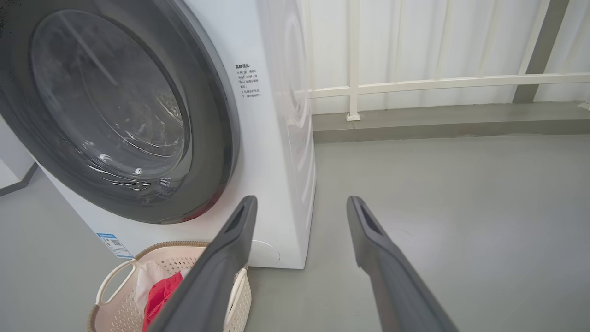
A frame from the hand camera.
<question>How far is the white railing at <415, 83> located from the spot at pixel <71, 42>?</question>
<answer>Approximately 135.1 cm</answer>
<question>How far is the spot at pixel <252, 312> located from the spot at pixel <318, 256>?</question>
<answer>Approximately 23.5 cm</answer>
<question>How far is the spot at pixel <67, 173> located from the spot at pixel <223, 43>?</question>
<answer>Approximately 47.6 cm</answer>
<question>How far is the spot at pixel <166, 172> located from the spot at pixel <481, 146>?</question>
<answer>Approximately 133.4 cm</answer>
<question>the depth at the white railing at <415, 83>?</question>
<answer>Approximately 119.0 cm</answer>
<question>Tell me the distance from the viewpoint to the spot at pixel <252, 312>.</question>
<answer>Approximately 55.6 cm</answer>
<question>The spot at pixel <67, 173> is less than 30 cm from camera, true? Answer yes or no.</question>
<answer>No</answer>
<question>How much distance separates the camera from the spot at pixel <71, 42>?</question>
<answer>Approximately 37.1 cm</answer>
